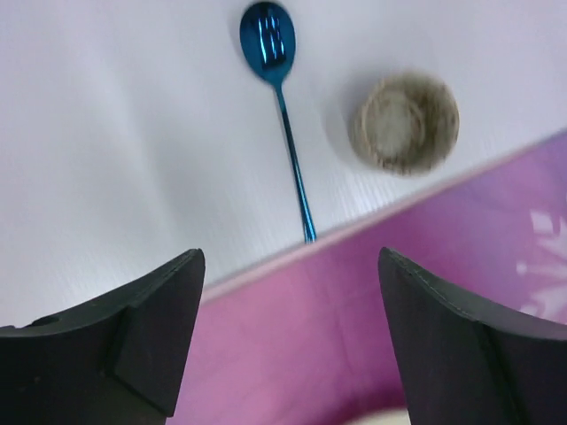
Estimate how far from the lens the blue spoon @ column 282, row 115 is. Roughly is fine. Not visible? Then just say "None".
Roughly 258 millimetres from the viewpoint.
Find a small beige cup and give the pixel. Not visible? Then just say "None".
column 405, row 122
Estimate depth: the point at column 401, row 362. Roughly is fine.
Somewhere near 118 millimetres.
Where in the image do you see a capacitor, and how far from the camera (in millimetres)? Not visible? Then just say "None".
None
